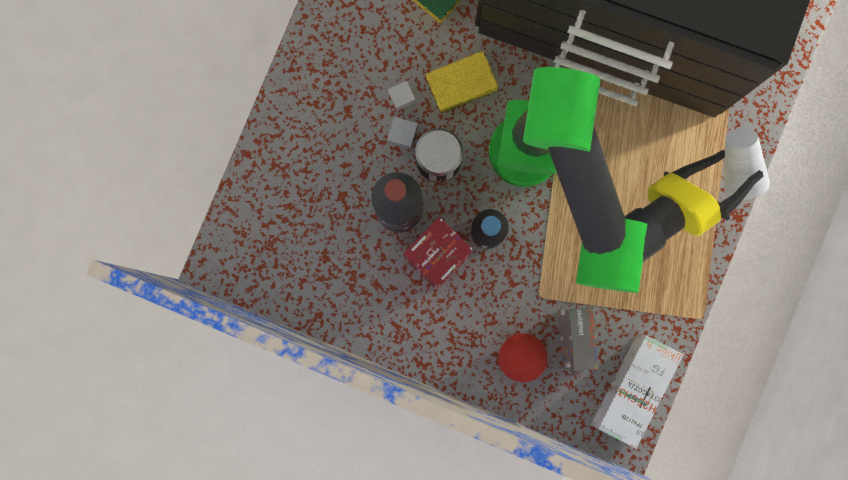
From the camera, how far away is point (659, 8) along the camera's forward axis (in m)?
1.929

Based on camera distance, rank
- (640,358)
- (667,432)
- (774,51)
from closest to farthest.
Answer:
(774,51) → (640,358) → (667,432)

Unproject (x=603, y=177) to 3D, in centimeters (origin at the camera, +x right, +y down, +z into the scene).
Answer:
(23.8, -8.3, 193.4)

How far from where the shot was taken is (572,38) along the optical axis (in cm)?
208.8

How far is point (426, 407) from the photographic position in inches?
69.88

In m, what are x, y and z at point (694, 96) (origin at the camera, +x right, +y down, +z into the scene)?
(0.418, -0.222, 2.254)

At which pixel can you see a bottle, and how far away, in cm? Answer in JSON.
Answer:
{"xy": [489, 228], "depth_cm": 223.1}

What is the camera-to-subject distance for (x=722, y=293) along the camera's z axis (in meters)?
3.188

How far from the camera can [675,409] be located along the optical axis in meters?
3.172

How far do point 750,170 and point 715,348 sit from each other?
115.6 cm

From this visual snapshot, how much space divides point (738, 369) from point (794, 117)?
0.569 metres

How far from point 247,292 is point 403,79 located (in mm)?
427

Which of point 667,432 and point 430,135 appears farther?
point 667,432

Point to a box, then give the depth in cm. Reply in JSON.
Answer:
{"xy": [578, 339], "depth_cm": 215.4}

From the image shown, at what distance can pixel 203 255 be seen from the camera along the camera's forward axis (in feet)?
7.697

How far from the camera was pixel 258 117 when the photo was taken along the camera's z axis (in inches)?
92.94

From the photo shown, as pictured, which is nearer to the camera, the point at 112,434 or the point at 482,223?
the point at 482,223

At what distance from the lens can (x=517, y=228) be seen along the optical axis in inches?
92.43

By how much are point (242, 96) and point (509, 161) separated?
3.970 feet
